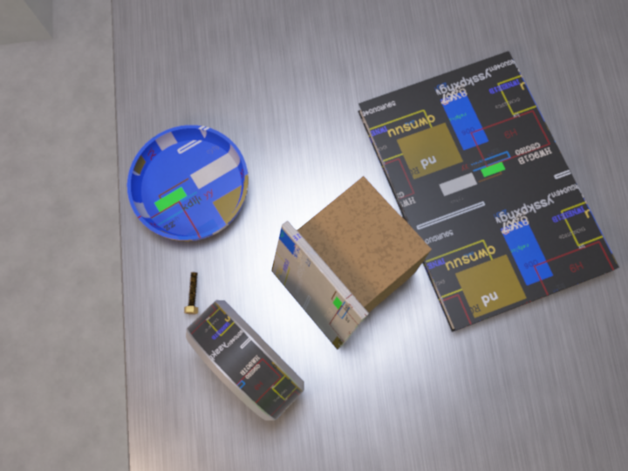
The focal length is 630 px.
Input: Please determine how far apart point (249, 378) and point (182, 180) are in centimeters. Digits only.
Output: 18.6
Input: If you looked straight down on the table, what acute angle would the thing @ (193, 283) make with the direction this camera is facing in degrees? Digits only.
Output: 7
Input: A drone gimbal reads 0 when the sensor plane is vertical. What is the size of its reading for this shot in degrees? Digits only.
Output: 75
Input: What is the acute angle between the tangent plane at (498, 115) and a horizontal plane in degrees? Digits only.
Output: 0
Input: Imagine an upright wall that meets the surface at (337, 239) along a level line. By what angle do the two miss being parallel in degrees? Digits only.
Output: 90
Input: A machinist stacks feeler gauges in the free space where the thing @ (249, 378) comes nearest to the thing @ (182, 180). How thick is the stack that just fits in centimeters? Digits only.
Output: 5.8
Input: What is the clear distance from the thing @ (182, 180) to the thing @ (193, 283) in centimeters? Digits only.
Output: 2.3
